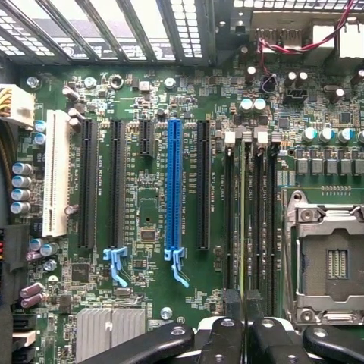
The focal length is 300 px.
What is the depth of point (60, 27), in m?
0.17
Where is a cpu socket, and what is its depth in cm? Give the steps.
Location: (337, 261)
Edge pixels: (339, 205), (339, 324)
Size in the image = 324 − 205 = 119 px
Physical size ≈ 8.4 cm
Depth = focal length × physical size ÷ size in the image = 300 × 8.4 ÷ 119 = 21.2 cm
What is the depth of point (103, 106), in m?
0.22
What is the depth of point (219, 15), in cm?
19.0
